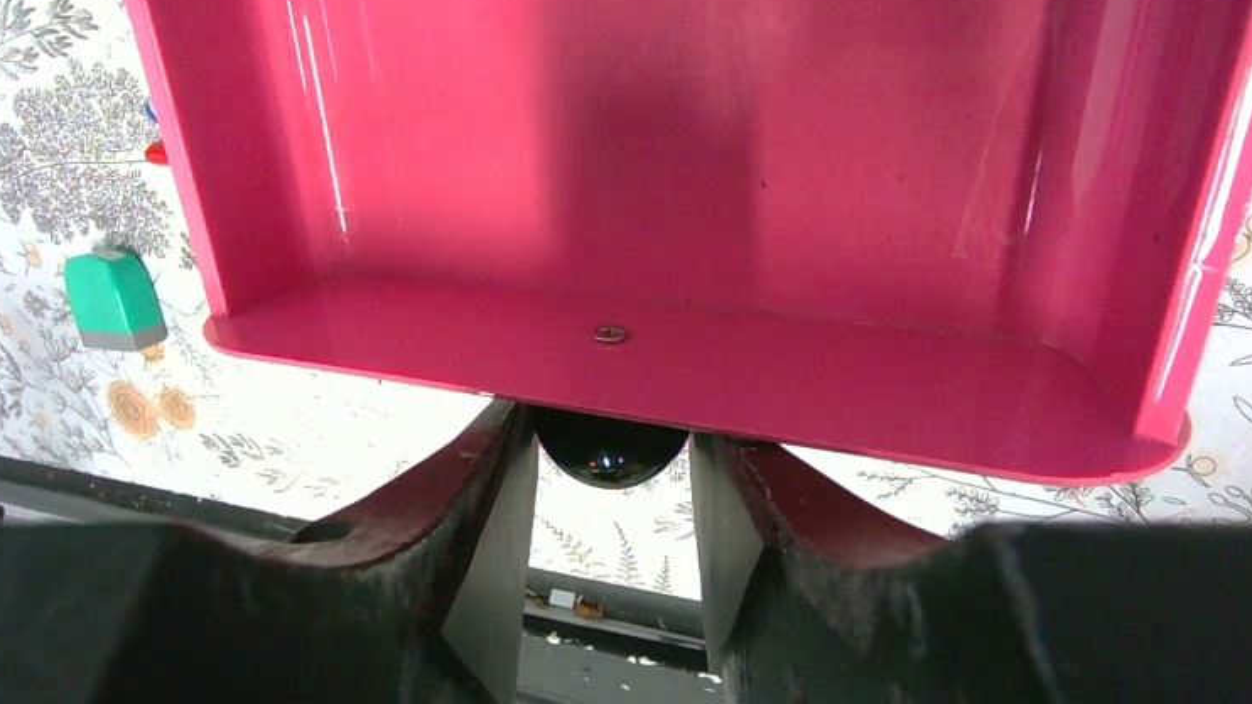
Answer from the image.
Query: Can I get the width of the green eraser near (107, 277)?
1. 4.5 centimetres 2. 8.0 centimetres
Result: 1
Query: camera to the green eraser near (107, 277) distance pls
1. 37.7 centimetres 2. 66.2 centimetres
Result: 1
